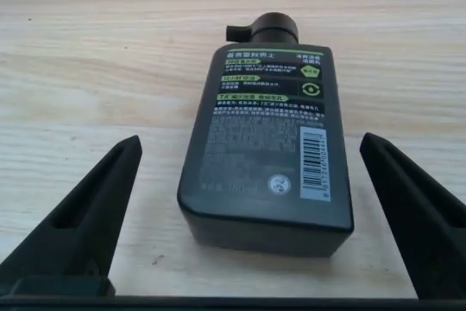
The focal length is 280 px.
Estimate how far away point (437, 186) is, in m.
0.087
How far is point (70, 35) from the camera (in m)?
0.245
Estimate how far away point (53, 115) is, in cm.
18.7
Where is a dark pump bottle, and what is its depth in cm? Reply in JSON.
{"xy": [265, 193], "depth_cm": 9.5}
